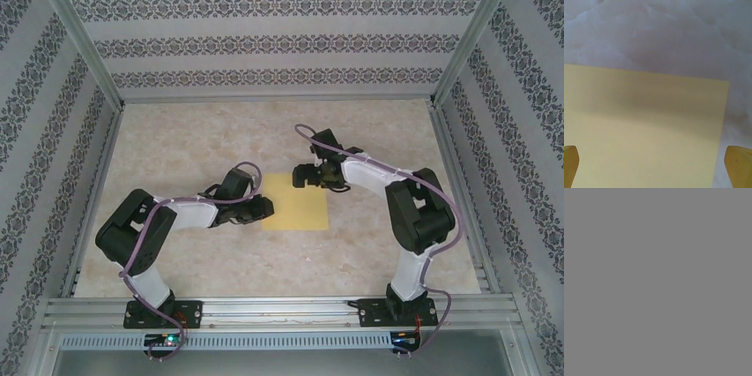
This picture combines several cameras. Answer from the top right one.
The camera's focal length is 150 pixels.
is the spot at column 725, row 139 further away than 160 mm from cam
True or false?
false
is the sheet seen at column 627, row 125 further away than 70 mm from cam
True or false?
true
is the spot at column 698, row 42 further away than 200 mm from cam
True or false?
false
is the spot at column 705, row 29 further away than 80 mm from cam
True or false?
true
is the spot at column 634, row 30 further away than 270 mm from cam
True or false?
false
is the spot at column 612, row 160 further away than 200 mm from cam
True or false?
false
